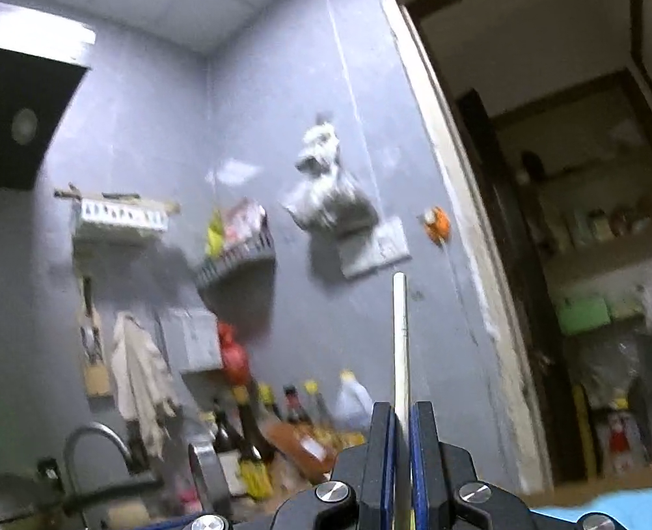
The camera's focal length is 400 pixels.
If you measured straight from the point at x=233, y=185 to the point at x=580, y=357 with a ruler, what would you get? (Unit: cm) Round it.
Answer: ~169 cm
How far is the point at x=602, y=185 from where the picture was taken? (Unit: cm) Round it.
Answer: ~162 cm
Does the point at x=233, y=185 appear deeper in the image than the point at x=442, y=124?
Answer: Yes
